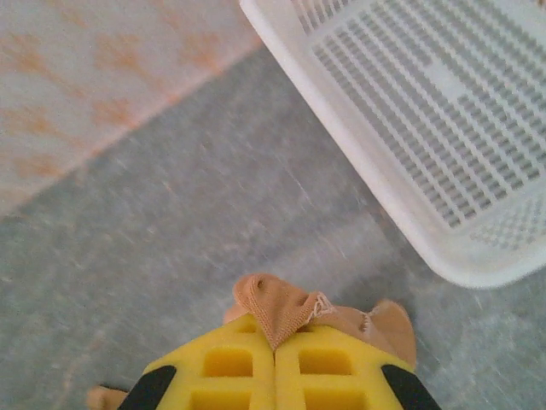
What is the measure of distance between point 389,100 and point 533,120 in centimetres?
13.2

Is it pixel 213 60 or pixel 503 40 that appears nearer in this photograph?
pixel 503 40

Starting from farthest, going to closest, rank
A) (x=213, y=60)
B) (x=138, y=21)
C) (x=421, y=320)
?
(x=213, y=60) → (x=138, y=21) → (x=421, y=320)

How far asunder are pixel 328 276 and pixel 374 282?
4.7 centimetres

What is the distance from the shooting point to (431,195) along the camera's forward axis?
1.056 feet

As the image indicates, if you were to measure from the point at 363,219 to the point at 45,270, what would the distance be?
0.445 m

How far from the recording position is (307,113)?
38.8 centimetres

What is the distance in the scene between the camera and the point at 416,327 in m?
0.309

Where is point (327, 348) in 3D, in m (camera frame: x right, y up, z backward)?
(0.011, -0.032, -0.073)

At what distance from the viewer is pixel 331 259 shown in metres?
0.346

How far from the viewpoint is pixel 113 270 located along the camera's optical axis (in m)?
0.433

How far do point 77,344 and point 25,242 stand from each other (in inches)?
7.25

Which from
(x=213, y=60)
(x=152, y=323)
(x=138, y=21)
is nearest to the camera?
(x=138, y=21)

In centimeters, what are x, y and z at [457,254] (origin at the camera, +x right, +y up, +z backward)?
(13.8, -4.0, -25.2)

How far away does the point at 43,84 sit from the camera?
1.208 ft

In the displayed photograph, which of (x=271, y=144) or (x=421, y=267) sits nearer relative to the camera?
(x=421, y=267)

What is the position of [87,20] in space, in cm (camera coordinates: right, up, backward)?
(-18.9, 18.1, -33.0)

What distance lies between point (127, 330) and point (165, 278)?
0.262ft

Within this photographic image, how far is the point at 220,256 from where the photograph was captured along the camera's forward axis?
0.387 meters

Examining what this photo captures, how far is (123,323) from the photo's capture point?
41.1cm

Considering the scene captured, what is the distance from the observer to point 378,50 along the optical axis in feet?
1.208

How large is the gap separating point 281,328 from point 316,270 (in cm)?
27.8
